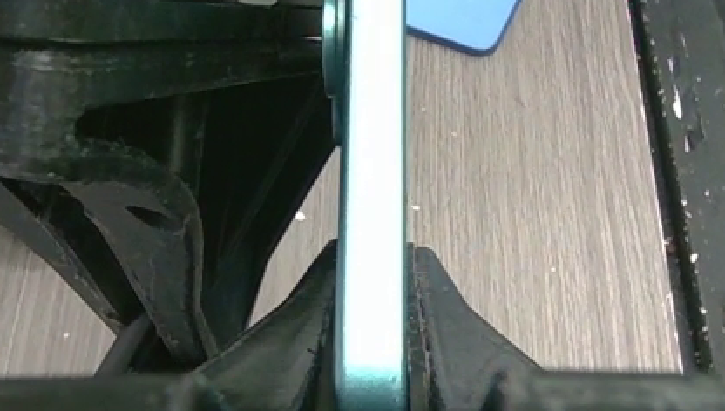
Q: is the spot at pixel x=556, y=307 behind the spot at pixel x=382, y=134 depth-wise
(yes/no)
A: Yes
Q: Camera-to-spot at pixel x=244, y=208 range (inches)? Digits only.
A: 5.7
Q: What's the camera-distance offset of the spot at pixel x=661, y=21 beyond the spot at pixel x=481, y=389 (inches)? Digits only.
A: 14.3
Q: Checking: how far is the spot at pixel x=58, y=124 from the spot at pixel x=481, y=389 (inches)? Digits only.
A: 1.9
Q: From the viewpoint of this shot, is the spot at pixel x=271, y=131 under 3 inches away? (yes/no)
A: No
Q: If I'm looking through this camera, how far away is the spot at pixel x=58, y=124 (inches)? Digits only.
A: 2.6
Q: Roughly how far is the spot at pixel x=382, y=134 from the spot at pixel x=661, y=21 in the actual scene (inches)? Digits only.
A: 16.0
